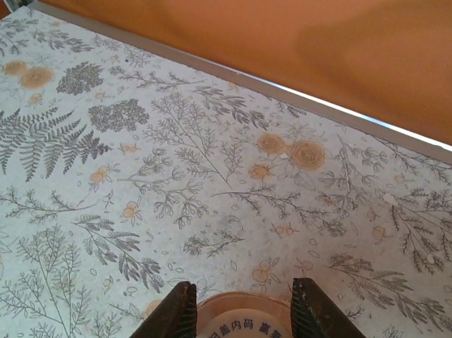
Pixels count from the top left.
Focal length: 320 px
The fingertips would draw level with the metal rail at [362, 120] after a forward move of 29.7 cm.
The side of the gripper that the metal rail at [362, 120] is on is the right.
